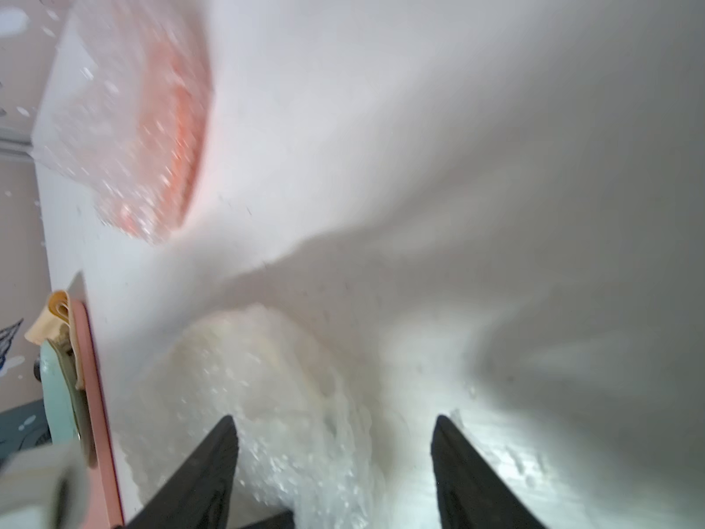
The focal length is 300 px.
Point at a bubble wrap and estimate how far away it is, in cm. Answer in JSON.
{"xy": [126, 142], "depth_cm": 18.9}
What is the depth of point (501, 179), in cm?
10.2
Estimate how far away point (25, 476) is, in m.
0.099
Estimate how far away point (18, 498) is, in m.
0.090
